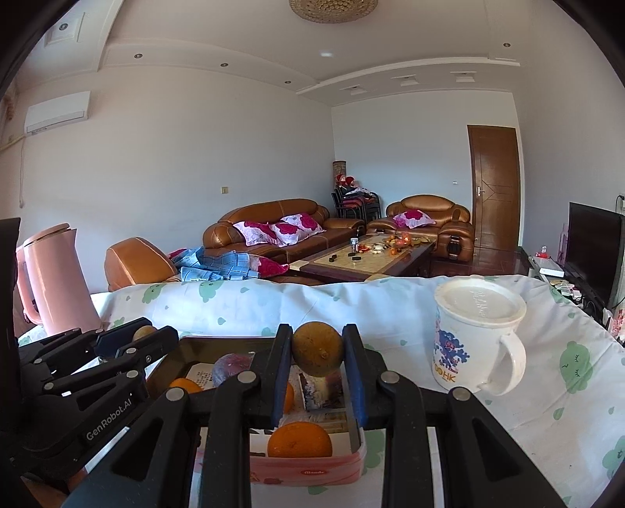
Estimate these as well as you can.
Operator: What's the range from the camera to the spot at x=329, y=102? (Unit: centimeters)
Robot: Roughly 387.6 cm
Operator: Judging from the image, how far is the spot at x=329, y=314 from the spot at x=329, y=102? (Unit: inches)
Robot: Roughly 192.4 in
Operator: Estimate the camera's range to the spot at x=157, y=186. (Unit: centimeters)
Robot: Roughly 206.9 cm
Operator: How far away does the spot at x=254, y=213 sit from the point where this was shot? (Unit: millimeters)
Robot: Roughly 2877 mm
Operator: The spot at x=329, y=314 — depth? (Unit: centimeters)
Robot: Roughly 31.1 cm
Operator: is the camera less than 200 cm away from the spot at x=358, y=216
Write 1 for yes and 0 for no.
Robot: 0
